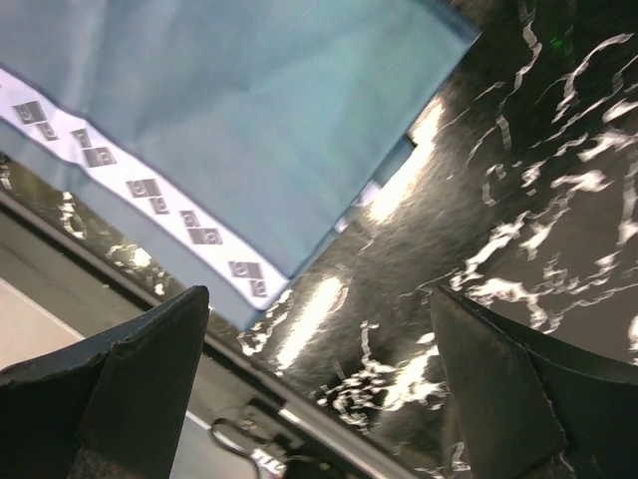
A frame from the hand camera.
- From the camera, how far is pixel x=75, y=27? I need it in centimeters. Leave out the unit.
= 25.7
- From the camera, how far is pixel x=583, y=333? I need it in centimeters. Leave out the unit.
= 23.6
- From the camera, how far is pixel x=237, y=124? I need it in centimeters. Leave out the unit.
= 25.7
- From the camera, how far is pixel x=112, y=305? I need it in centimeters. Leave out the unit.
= 42.4
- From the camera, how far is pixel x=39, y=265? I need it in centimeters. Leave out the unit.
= 44.2
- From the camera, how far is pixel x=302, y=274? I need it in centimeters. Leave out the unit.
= 30.0
